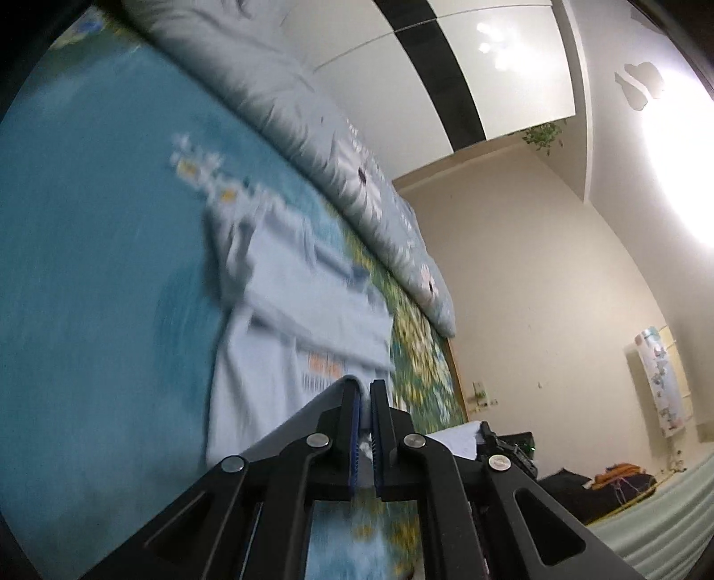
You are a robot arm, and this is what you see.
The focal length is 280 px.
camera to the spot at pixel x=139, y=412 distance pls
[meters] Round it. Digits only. 0.12
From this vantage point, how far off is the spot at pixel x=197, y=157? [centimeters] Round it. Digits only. 24
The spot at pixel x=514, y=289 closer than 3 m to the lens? yes
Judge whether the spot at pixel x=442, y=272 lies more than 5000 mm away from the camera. no
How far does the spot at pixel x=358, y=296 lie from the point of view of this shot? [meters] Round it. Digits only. 0.46
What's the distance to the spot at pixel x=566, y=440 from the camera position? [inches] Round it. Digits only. 58
